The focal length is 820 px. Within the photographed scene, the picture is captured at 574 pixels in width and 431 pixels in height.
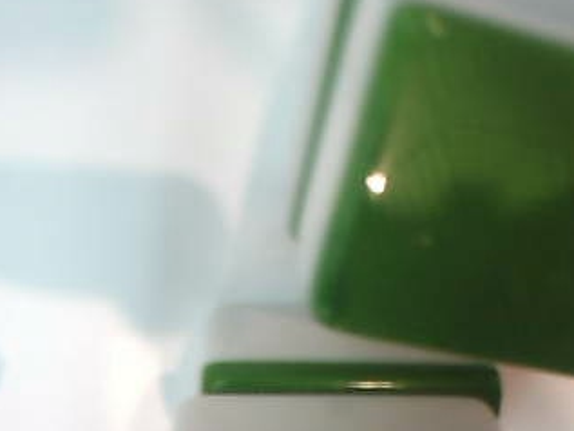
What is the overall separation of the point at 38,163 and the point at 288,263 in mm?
39

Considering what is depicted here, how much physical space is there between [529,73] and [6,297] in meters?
0.09

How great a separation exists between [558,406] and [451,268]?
0.246ft

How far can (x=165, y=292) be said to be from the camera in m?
0.13

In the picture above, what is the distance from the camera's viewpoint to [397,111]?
75 mm

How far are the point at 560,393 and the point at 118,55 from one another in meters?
0.09

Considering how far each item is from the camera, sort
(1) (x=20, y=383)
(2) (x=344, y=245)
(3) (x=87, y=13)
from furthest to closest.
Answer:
(1) (x=20, y=383) > (3) (x=87, y=13) > (2) (x=344, y=245)

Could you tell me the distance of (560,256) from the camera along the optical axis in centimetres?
8.1

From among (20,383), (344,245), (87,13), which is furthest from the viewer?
(20,383)

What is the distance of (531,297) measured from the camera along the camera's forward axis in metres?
0.08

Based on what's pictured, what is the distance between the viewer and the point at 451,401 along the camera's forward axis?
111 mm

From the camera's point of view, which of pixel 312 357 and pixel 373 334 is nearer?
pixel 373 334

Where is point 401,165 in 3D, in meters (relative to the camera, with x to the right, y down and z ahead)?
(0.011, -0.005, 0.077)

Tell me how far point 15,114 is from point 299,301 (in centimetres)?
4.9

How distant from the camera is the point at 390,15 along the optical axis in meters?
0.07

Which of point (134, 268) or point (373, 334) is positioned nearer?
point (373, 334)

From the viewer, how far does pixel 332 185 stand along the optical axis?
83 millimetres

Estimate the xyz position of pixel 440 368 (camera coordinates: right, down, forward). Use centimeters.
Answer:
(2.2, 2.2, 11.5)

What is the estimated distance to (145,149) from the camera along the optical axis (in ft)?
0.39

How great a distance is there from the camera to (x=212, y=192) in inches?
4.84

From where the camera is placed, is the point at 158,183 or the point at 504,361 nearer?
the point at 504,361

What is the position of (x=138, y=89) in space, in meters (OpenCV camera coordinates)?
(-0.020, -0.017, 0.116)
